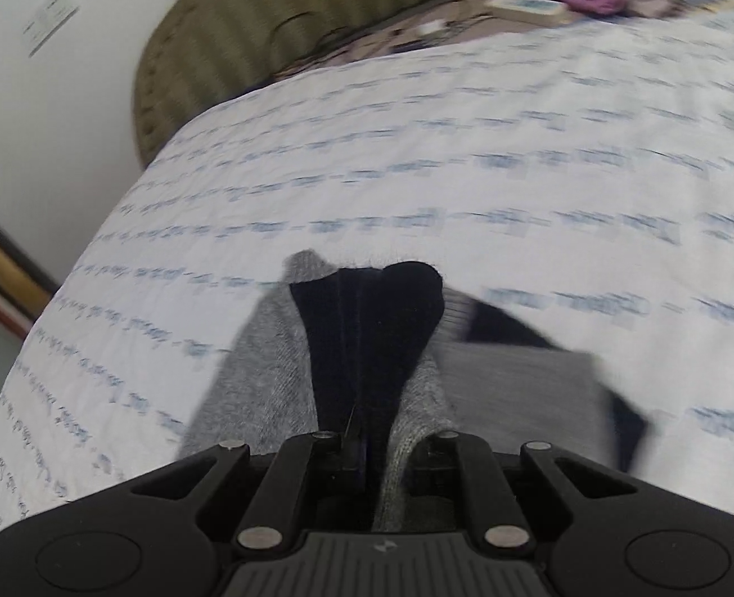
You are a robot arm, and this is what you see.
<question>From the camera, how far is the surface at (122, 111)? Tell me briefly.</question>
<answer>Somewhere near 82.9 centimeters.</answer>
<question>When you look at this picture and think about how far things are from the camera, which would you say is nearer, the surface at (77, 108) or the surface at (631, 67)? Tell me briefly.</question>
<answer>The surface at (631, 67), it seems.</answer>
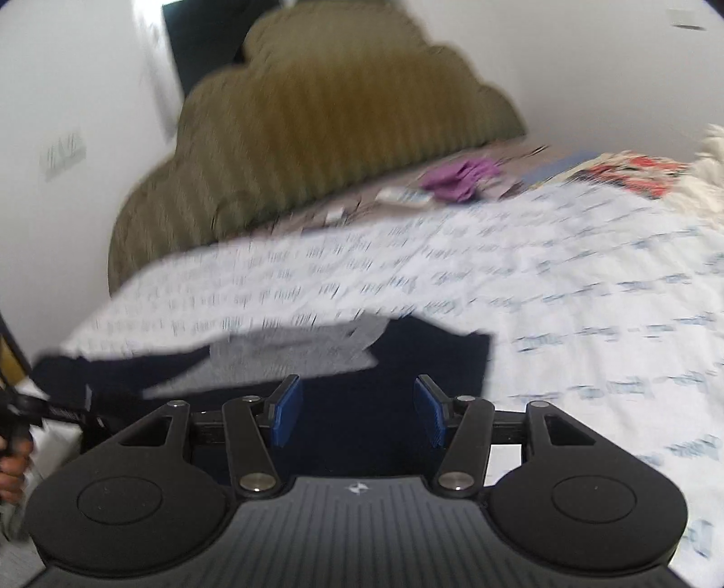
<question>From the camera, how far is the surface at (553, 245)? Tell me briefly.</question>
<answer>Somewhere near 38.0 centimeters.</answer>
<question>When you look at this picture and think about how far things are from the camera, which would you say is nearer, the surface at (114, 263) or the surface at (473, 384)? Tell me briefly.</question>
<answer>The surface at (473, 384), it seems.</answer>
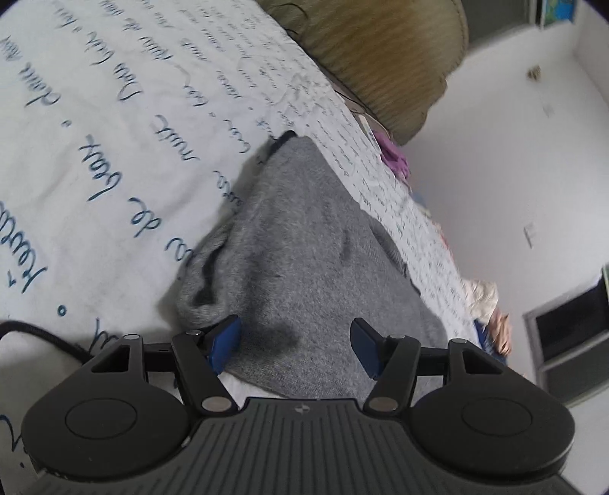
<question>From the camera, how far is the surface at (275, 451)? Tell me briefly.</question>
<answer>Somewhere near 4.6 centimeters.</answer>
<question>When you look at this picture and think about how far things are from the camera, which would you say is nearer, the surface at (239, 199) or the surface at (365, 269)? Tell me briefly.</question>
<answer>The surface at (239, 199), it seems.</answer>
